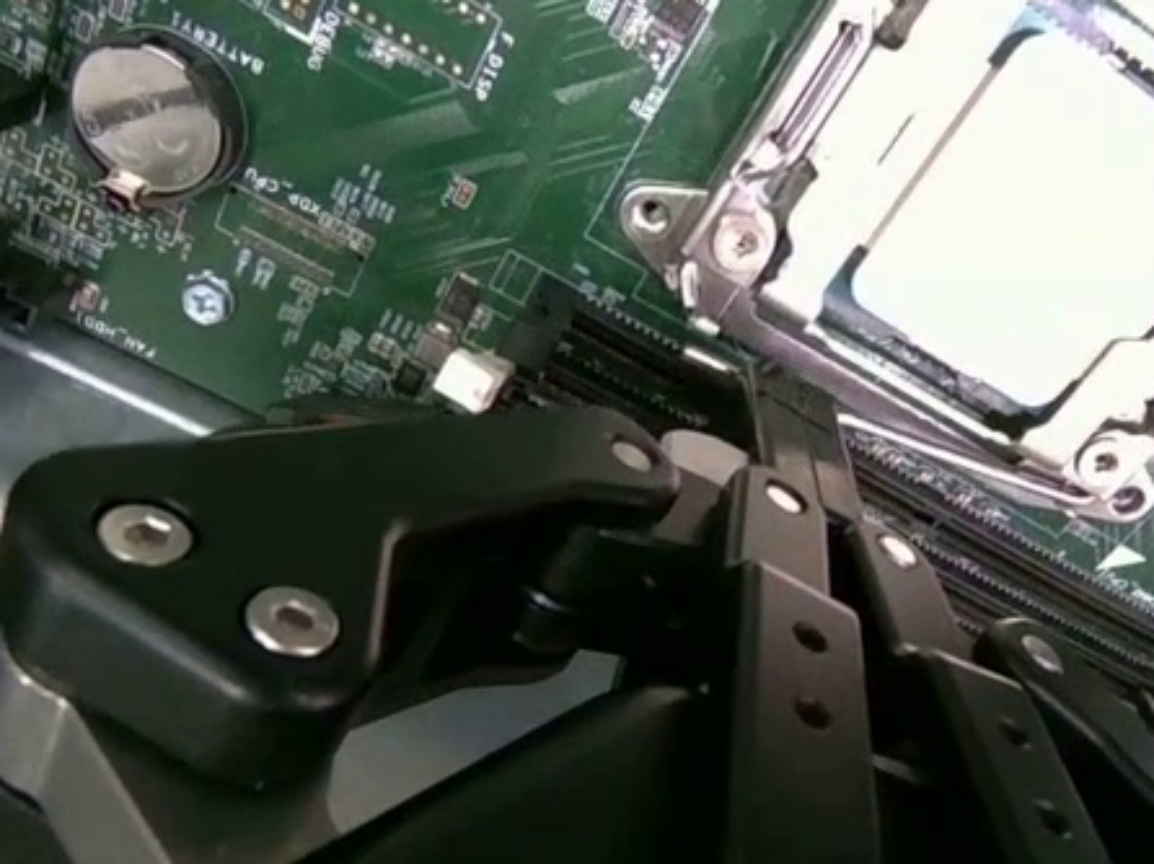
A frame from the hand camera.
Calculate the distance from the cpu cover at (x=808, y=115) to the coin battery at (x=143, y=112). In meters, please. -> 0.089
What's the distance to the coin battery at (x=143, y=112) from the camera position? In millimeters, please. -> 136
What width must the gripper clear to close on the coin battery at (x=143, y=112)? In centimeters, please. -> 2.3
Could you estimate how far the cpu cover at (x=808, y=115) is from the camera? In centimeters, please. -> 13.6
